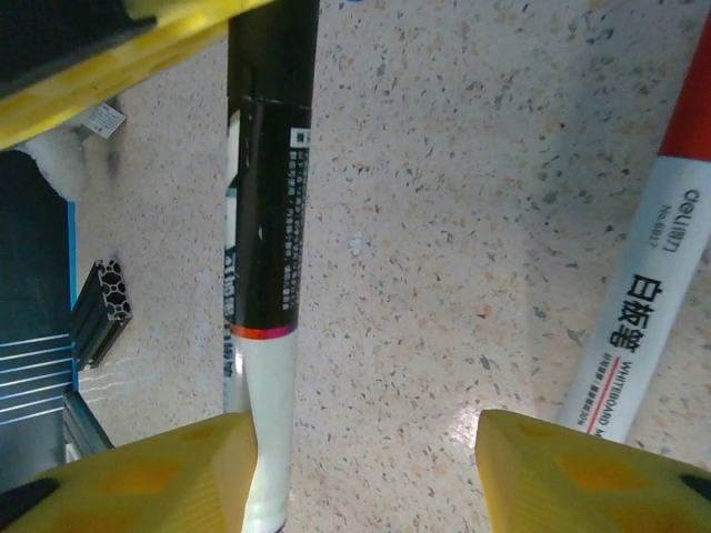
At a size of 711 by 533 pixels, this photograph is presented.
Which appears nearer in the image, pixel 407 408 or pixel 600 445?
pixel 600 445

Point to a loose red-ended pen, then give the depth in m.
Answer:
(650, 255), 0.101 m

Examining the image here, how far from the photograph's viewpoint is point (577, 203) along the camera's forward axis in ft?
0.410

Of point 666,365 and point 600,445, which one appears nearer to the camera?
point 600,445

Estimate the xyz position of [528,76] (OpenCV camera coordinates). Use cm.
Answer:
(5.2, -6.0, 13.2)

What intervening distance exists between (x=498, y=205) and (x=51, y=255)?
24.33 inches

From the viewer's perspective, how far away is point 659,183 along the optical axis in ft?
0.324

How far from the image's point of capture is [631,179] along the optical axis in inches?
4.52

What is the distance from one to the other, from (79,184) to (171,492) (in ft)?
1.266

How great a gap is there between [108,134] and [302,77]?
0.367 m

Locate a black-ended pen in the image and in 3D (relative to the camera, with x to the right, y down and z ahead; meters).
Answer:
(268, 222), at (-0.016, -0.009, 0.079)

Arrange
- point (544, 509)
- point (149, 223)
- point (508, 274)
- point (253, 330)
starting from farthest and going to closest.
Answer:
1. point (149, 223)
2. point (508, 274)
3. point (253, 330)
4. point (544, 509)

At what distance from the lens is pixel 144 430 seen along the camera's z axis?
0.394 meters

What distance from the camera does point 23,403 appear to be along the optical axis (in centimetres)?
58.3

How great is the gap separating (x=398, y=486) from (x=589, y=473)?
12.7 centimetres

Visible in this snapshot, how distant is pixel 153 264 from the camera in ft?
1.144

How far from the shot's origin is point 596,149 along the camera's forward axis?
4.73 inches

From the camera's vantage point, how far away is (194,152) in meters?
0.285

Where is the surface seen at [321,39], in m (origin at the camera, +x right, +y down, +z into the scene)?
(-0.016, -0.104, 0.193)
